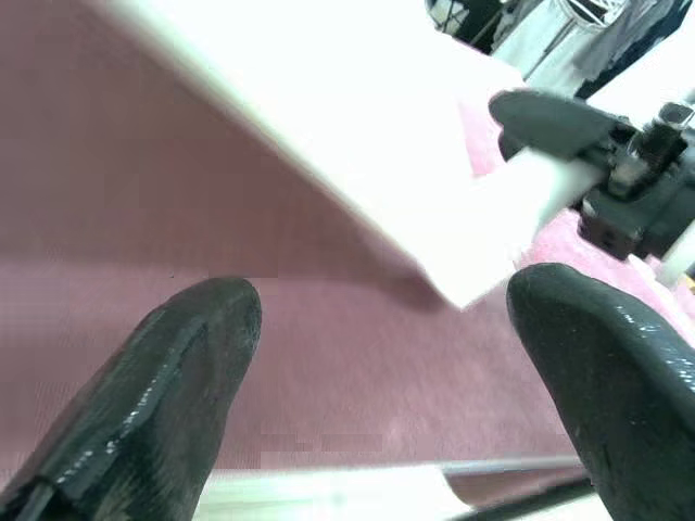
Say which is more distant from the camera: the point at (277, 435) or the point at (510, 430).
the point at (510, 430)
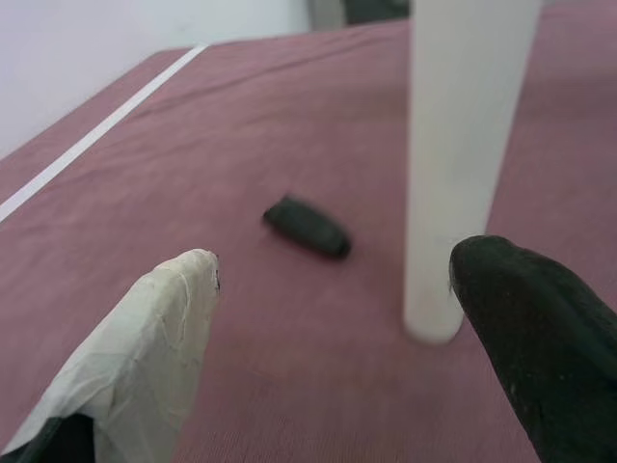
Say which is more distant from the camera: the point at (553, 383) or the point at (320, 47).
the point at (320, 47)
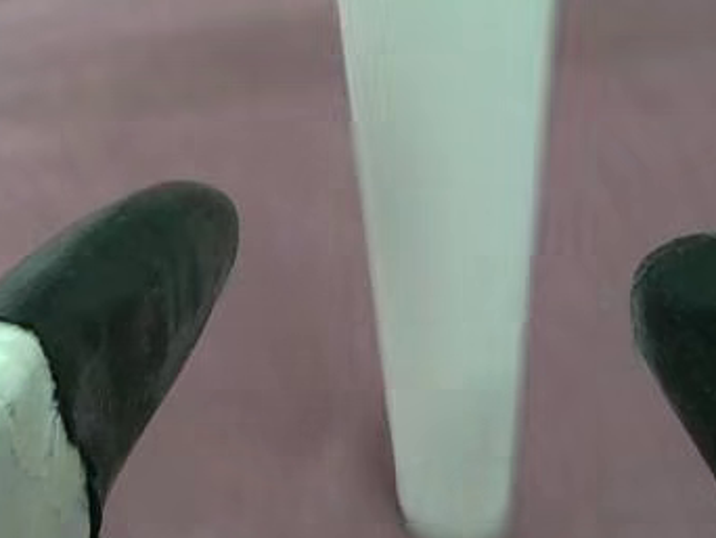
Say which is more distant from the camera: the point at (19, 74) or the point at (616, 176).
the point at (19, 74)
